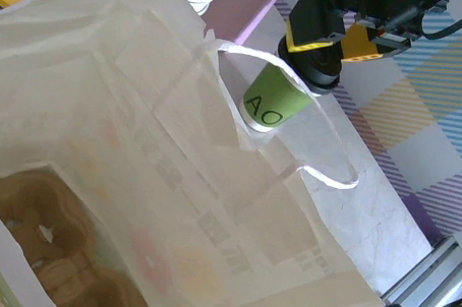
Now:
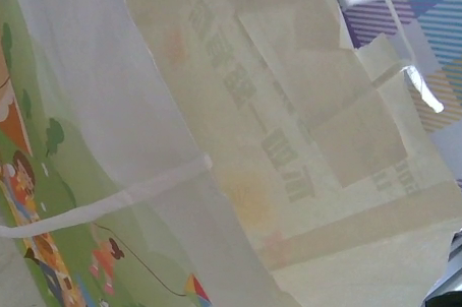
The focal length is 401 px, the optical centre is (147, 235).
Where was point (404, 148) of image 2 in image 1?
[315, 236]
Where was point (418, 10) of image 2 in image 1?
hidden
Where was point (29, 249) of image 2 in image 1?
out of view
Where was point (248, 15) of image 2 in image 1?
[164, 113]
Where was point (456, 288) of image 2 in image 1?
[448, 291]
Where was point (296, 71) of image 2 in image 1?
[213, 163]
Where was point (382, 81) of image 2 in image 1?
[285, 177]
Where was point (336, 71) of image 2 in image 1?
[245, 165]
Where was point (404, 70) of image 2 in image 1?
[300, 169]
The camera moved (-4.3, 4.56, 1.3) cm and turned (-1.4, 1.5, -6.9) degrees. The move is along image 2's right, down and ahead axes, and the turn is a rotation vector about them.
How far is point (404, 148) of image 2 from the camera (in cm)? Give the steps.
Same point in image 1: (315, 236)
Lens distortion: small
Corrected for the turn = (315, 236) rotated by (1.4, -1.5, 6.9) degrees = (302, 246)
Shift in x = 302 - 404 = -102 px
Pixels from centre = 302 - 147 = 155 px
Depth = (focal length * move right - pixels from centre * move ahead) / shift = (401 * (-4.3) - 155 * 1.3) / (-102) = (-1724.3 - 201.5) / (-102) = -1925.8 / (-102) = 18.9 cm
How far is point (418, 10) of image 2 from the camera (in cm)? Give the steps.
Same point in image 1: hidden, so can't triangulate
Depth: about 62.7 cm
